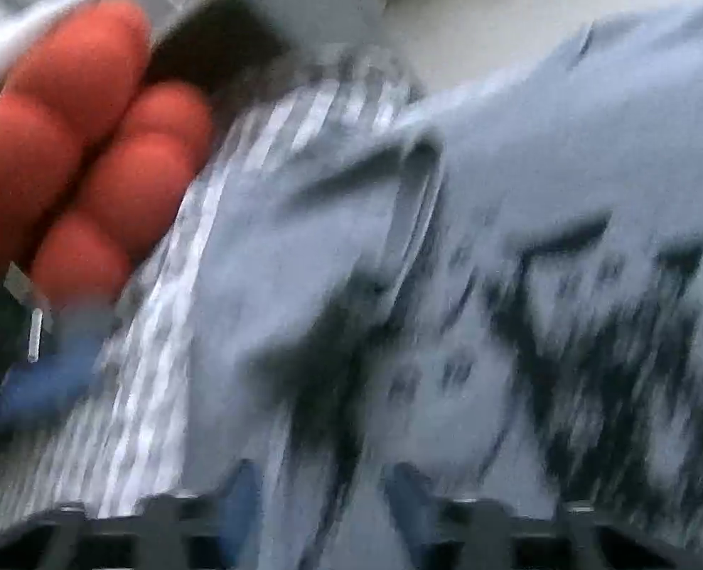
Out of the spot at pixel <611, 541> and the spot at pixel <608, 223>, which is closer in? It looks like the spot at pixel <611, 541> is nearer.
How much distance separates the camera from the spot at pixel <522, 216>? Roughly 230 millimetres.
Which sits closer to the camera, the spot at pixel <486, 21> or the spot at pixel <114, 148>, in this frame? It's the spot at pixel <114, 148>.
